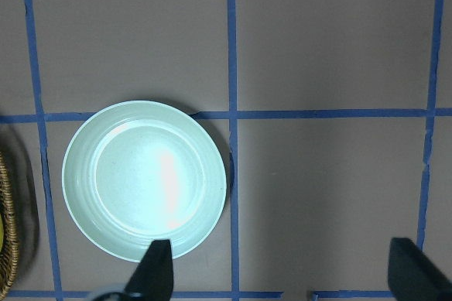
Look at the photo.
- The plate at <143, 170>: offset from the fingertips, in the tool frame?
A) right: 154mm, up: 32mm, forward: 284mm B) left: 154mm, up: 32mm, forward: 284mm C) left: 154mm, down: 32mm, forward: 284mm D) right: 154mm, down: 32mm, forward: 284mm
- C
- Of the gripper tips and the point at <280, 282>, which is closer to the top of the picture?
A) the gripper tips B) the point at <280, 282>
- A
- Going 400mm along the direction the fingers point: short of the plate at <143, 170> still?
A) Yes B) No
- B
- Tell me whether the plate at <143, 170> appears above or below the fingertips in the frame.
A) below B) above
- B
